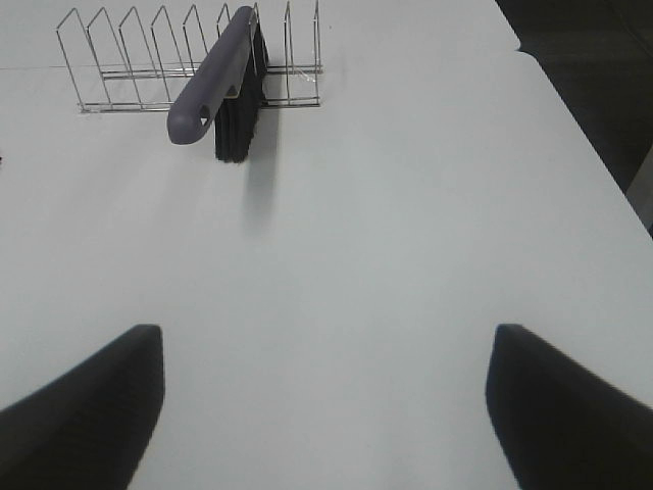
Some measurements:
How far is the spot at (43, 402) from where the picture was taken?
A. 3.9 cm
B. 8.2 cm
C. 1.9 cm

B.

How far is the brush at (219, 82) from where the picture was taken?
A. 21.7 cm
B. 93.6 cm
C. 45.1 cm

C.

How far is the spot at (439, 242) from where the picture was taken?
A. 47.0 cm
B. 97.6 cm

A.

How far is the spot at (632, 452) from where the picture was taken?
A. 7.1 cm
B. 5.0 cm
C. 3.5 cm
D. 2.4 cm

A.

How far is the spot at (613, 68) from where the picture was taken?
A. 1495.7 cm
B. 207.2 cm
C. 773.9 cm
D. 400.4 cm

B.

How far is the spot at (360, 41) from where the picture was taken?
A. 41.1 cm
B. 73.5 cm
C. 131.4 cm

B.

